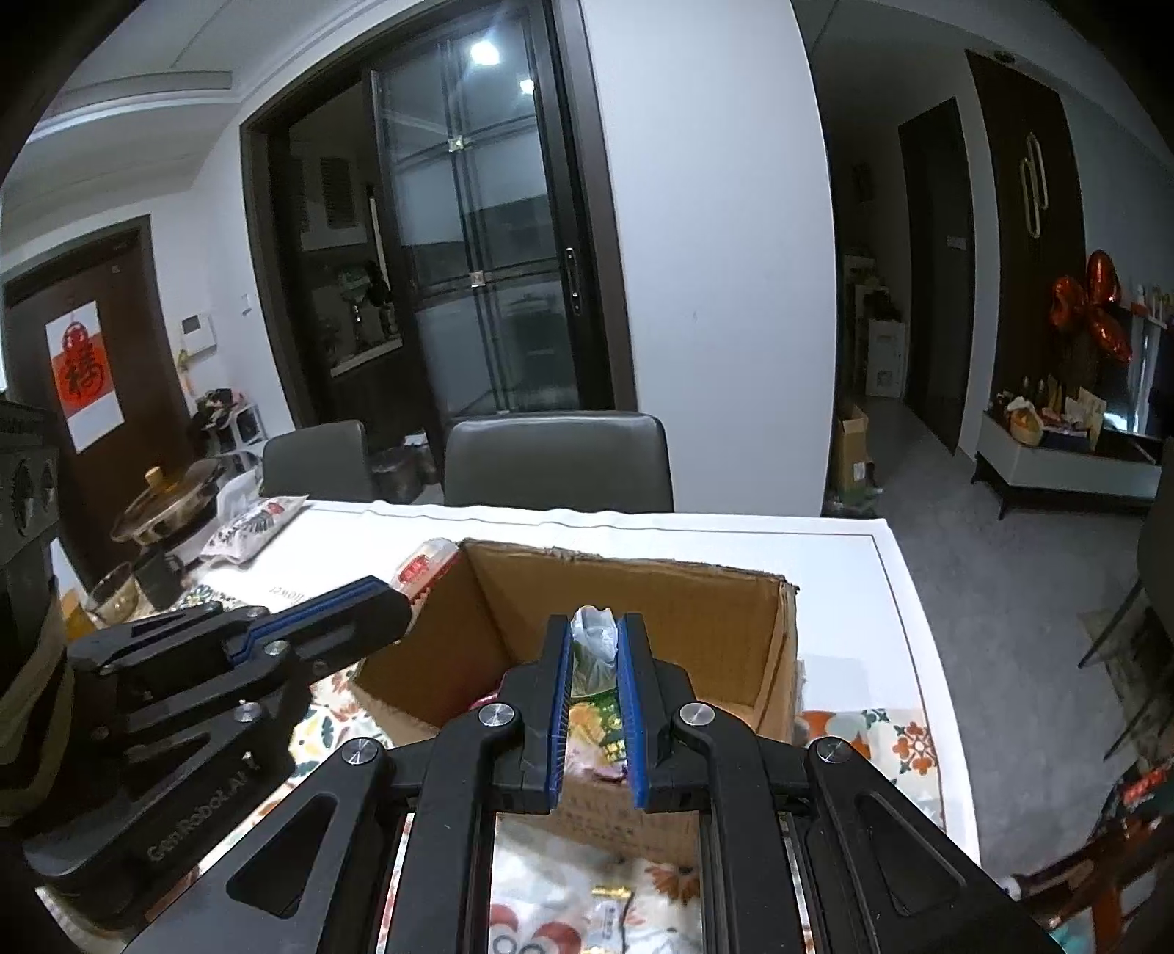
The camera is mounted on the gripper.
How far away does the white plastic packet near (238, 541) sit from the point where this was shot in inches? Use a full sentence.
The range from the camera to the white plastic packet near (238, 541) is 24.0 inches.
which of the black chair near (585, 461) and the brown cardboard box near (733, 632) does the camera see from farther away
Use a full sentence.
Seen from the camera, of the black chair near (585, 461) and the brown cardboard box near (733, 632) the further one is the black chair.
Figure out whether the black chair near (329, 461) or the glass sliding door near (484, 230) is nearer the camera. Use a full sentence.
Out of the glass sliding door near (484, 230) and the black chair near (329, 461), closest to the camera is the black chair.
